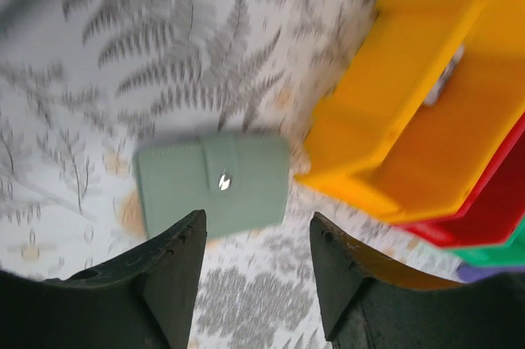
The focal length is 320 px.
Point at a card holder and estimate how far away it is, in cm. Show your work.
Pixel: (212, 185)
Edge pixels: (140, 197), (289, 174)
Span in pixels = sqrt((289 - 140)**2 + (197 - 174)**2) = 151 px
Physical span ~ 10.8 cm
Depth = focal length * physical span / span in pixels = 320 * 10.8 / 151 = 22.9 cm
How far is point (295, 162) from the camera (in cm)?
25.7
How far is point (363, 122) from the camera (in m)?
0.198
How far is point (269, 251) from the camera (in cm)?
28.5
